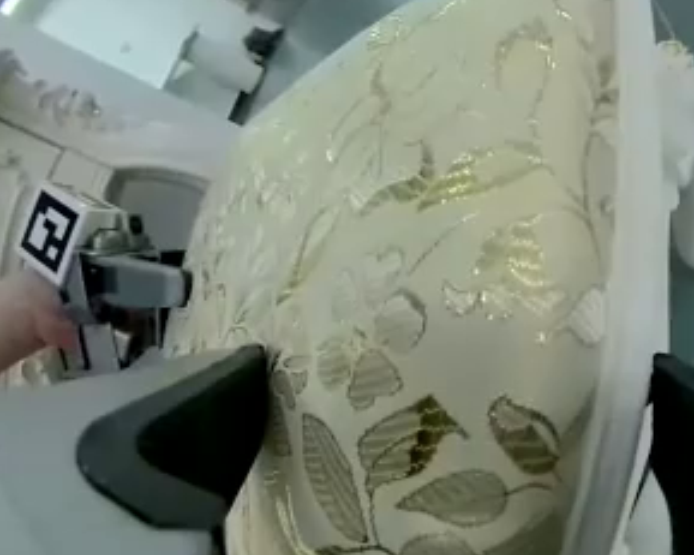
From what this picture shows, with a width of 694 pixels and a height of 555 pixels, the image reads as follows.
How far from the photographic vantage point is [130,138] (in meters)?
0.492

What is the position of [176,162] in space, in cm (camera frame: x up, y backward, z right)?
(15.8, -52.6, -26.0)

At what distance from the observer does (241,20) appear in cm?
306.4

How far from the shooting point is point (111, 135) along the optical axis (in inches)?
18.83

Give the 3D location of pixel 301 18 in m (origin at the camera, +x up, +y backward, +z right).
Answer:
(2.020, -2.488, -0.475)

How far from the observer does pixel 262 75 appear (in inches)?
116.37

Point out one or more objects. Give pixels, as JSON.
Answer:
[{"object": "seat", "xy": [421, 248]}]

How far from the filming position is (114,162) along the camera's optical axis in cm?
48.6

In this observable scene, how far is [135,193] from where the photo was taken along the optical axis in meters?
0.526

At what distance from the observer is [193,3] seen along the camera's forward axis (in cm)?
283.9

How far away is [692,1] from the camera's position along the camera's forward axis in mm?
262
